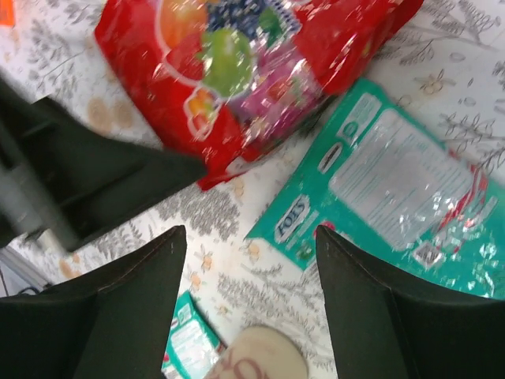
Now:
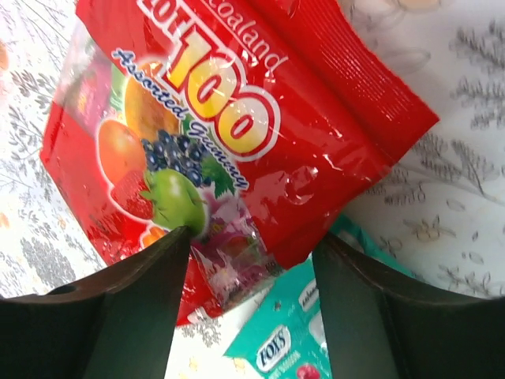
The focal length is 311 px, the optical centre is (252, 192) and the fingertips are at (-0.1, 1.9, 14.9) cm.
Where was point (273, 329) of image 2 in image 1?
[292, 201]
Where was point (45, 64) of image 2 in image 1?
out of view
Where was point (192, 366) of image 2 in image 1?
[206, 264]
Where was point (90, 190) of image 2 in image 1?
[146, 58]
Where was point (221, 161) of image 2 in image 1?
[278, 10]
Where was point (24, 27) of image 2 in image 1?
out of view
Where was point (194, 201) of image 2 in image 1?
[245, 56]
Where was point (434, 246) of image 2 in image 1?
[437, 97]
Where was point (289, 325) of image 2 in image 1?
[309, 191]
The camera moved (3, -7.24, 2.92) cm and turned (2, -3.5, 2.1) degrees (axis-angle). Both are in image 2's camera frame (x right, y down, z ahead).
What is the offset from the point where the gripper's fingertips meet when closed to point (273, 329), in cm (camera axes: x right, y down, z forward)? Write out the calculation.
Match in image 1: (292, 201)
Lens distortion: small
Without the rotation = (292, 201) rotated by (-2, 3.5, -2.1) degrees = (312, 210)
Parallax in y = 210 - 329 = -119 px
Pixels from centre = 210 - 192 = 18 px
Depth = (focal length · move down - pixels from centre · move ahead) / parallax = (311 · (-7.24) - 18 · 2.92) / (-119) = (-2251.64 - 52.56) / (-119) = -2304.2 / (-119) = 19.4 cm
Right of the camera = (x - centre x) · depth / focal length = (273 - 252) · 19.4 / 311 = 1.3 cm
Down from the camera = (y - centre y) · depth / focal length = (329 - 192) · 19.4 / 311 = 8.5 cm
From the fingertips = (right, down, depth) - fingertips = (1.3, 8.5, 19.4) - (-0.1, 1.9, 14.9) = (1.4, 6.6, 4.5) cm
Between the fingers? no
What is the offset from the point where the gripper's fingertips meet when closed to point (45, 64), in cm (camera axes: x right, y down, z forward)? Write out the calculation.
Match in image 1: out of view, so can't triangulate
Depth ≈ 25.6 cm
Right of the camera ≈ -17.3 cm
Down from the camera ≈ -10.7 cm
From the fingertips = (right, down, depth) - fingertips = (-17.3, -10.7, 25.6) - (-0.1, 1.9, 14.9) = (-17.2, -12.6, 10.7) cm
Between the fingers? no
